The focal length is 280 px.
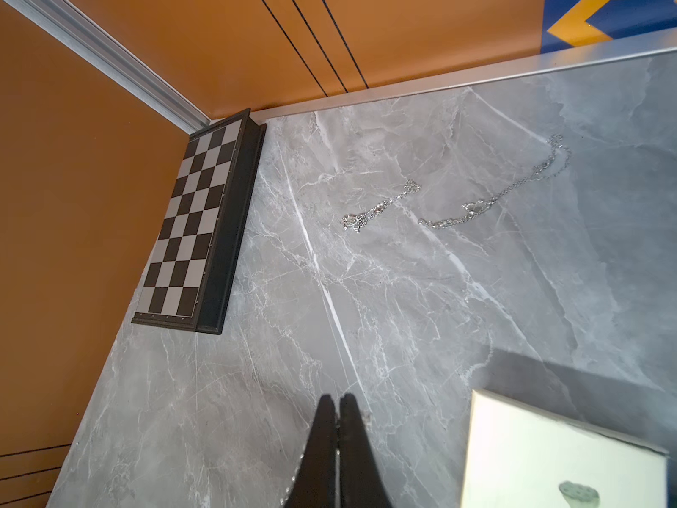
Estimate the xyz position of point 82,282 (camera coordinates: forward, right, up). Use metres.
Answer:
(0.504, -0.453, -0.048)

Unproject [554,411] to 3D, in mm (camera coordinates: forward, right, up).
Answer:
(193, 145, -98)

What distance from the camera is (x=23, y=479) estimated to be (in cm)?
47.8

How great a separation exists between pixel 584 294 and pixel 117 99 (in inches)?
28.04

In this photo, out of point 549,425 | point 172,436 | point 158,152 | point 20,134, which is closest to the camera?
point 549,425

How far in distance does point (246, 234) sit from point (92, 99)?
372 mm

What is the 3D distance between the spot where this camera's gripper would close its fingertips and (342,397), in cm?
18.8

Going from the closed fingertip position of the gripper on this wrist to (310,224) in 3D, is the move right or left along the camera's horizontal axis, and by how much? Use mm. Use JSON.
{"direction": "left", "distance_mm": 35}

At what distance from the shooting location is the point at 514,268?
22.9cm

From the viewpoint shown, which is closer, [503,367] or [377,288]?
[503,367]

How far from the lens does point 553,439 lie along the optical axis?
0.162 m

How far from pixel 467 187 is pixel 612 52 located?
158mm

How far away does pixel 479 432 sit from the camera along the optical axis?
0.590ft

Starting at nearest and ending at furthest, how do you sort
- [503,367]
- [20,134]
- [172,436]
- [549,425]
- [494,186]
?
[549,425] < [503,367] < [494,186] < [172,436] < [20,134]

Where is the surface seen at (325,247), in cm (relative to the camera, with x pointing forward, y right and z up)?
(33.1, -1.6, 0.7)

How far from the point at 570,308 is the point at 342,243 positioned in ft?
0.672

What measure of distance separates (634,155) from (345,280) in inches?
9.90

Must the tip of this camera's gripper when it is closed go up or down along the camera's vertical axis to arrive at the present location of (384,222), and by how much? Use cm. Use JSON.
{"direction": "up", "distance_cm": 8.0}

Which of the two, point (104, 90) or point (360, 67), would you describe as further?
point (104, 90)

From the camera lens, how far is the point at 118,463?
401 millimetres

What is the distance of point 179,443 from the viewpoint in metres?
0.355

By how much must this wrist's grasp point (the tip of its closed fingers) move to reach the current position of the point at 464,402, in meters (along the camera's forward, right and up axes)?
(0.124, 0.096, -0.057)

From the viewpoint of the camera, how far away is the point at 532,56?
28.7 centimetres

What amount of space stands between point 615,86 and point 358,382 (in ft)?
1.044

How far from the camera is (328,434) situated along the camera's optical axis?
0.247ft

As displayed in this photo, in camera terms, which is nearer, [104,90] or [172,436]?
[172,436]

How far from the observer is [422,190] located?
0.953 ft
